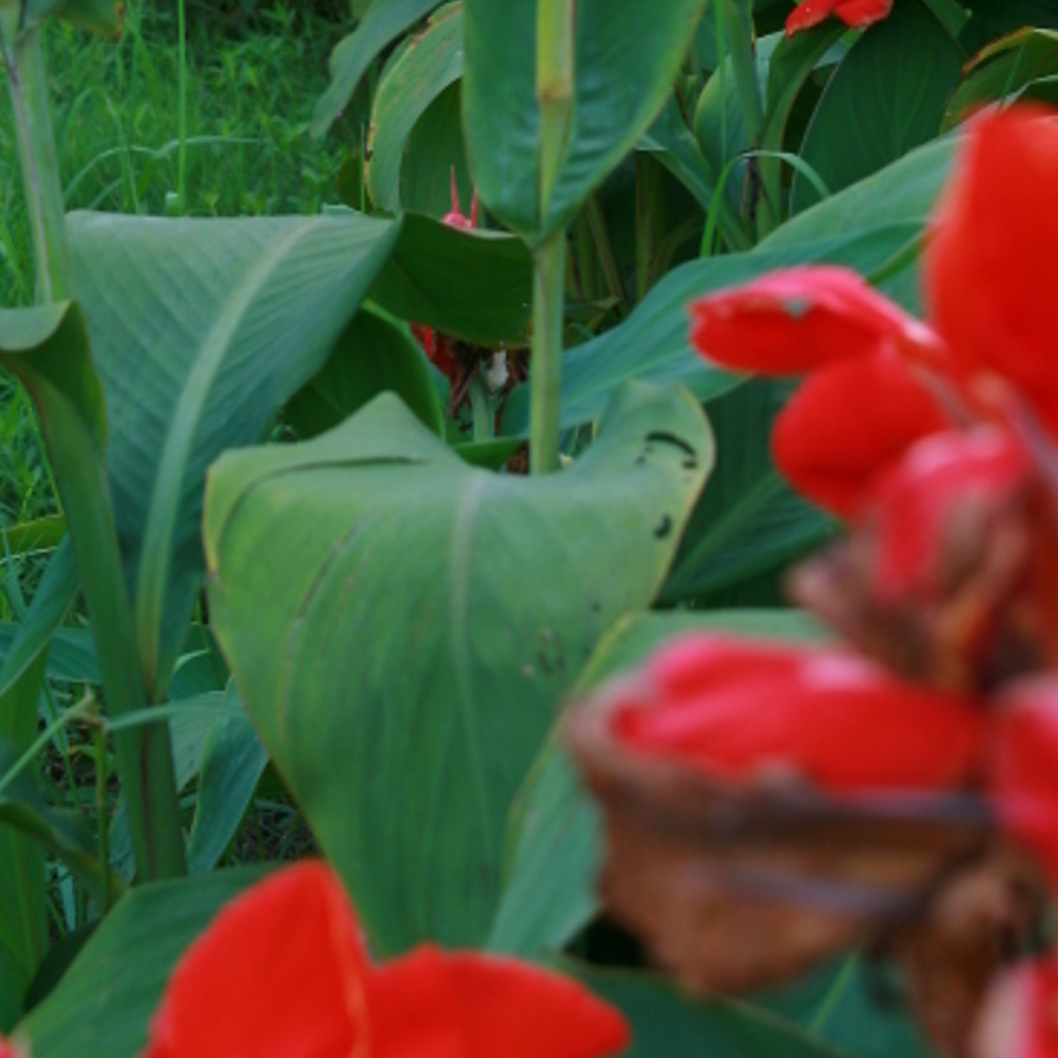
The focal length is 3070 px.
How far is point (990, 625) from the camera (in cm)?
108.2
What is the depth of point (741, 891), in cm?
107.9
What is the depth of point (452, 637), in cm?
132.8
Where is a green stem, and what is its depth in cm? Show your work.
Pixel: (91, 498)
Edges: (21, 39), (157, 871)
Size in the image = sqrt((157 - 21)**2 + (871 - 39)**2) = 843 px
Real size ~ 41.6 cm
Distance = focal length * real size / size in the image = 3070 * 41.6 / 843 = 151.5 cm
